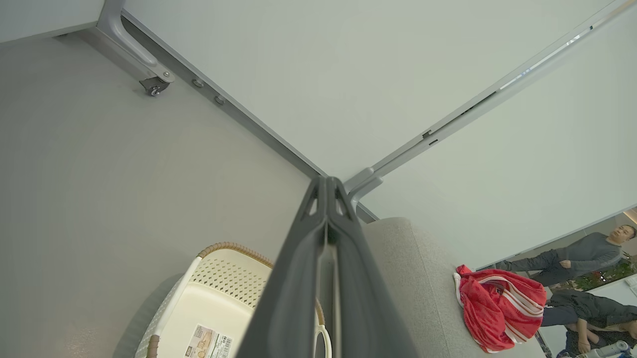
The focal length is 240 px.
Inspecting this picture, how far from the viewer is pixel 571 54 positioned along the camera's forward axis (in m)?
0.687

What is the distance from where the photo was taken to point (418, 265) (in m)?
0.581

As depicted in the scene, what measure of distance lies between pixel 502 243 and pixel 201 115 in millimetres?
1527

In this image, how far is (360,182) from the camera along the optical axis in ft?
3.304

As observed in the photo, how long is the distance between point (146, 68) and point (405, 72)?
737mm

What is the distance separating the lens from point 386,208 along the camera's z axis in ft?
3.656

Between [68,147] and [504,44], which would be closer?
[68,147]

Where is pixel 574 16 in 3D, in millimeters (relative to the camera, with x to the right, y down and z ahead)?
(704, -427, 626)

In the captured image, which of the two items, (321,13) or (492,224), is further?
(492,224)

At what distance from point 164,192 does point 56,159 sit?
20.0 centimetres

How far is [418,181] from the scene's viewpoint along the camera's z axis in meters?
1.012

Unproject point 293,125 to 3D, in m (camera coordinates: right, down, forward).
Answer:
(-0.088, -0.165, 0.873)

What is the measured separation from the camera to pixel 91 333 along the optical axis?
354mm

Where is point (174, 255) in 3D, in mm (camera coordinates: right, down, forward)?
(-302, 178, 506)

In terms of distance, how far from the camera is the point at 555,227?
3.836 feet

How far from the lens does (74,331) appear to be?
341 mm

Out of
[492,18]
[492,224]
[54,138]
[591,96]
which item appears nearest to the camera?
[54,138]

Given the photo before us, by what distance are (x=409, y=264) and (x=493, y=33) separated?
26.71 inches

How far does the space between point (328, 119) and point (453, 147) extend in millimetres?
478

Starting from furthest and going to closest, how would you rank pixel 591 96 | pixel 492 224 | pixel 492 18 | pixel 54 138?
pixel 492 224
pixel 591 96
pixel 492 18
pixel 54 138

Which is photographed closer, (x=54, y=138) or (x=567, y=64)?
(x=54, y=138)

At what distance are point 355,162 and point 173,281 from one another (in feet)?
2.303

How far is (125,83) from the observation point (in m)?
0.633
